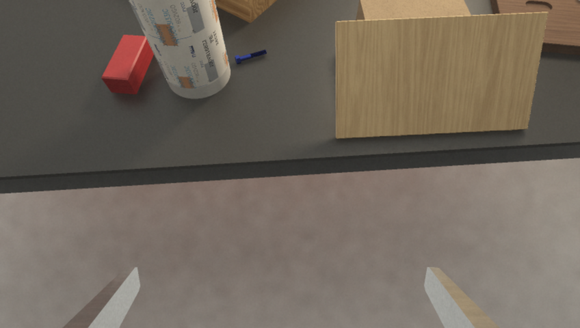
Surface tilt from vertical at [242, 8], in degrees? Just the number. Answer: 0
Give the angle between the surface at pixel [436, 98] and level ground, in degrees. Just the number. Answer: 47
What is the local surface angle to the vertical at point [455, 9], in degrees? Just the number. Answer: 90
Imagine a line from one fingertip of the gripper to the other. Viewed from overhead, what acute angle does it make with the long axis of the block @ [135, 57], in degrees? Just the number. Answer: 83
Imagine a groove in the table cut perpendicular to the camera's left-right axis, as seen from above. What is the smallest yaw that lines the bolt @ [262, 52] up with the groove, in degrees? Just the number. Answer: 69
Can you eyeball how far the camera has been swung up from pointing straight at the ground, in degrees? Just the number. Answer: 29
